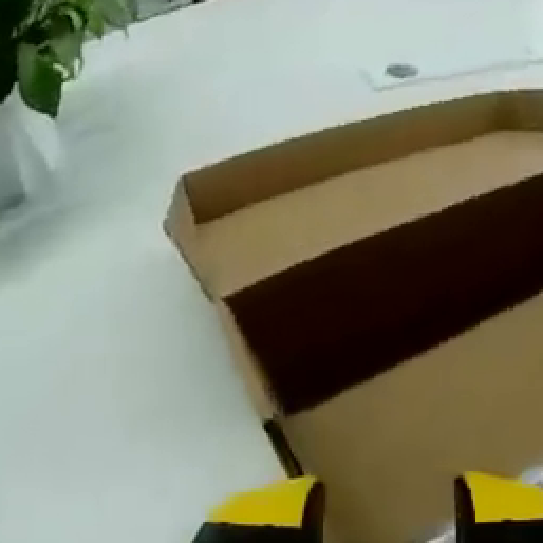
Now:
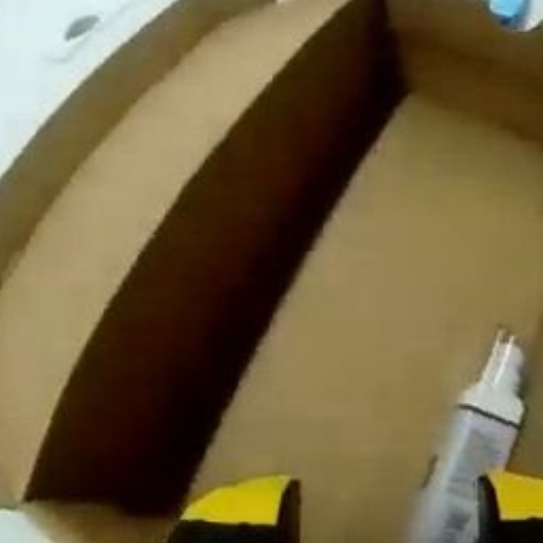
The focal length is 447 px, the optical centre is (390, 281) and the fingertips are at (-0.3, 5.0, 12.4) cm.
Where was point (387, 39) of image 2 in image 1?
out of view
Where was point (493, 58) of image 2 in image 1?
out of view
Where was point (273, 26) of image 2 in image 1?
[538, 147]
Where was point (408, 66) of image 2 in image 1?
out of view
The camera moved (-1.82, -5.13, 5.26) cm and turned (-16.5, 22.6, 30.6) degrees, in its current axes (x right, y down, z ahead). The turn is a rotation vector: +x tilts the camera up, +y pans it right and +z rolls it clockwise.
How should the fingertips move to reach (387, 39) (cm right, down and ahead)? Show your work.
In image 1: out of view, so can't triangulate
Depth ≈ 23.9 cm
Right of the camera ≈ -0.1 cm
Down from the camera ≈ -14.4 cm
From the fingertips = (right, down, depth) − fingertips = (-0.1, -14.4, 23.9) − (-0.3, 5.0, 12.4) = (0.2, -19.4, 11.5) cm
If I closed now, would that point be between the fingertips? no
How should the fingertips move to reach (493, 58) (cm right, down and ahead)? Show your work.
In image 1: out of view, so can't triangulate
Depth ≈ 22.7 cm
Right of the camera ≈ 5.9 cm
Down from the camera ≈ -12.7 cm
From the fingertips = (right, down, depth) − fingertips = (5.9, -12.7, 22.7) − (-0.3, 5.0, 12.4) = (6.2, -17.7, 10.3) cm
If I closed now, would that point be between the fingertips? no
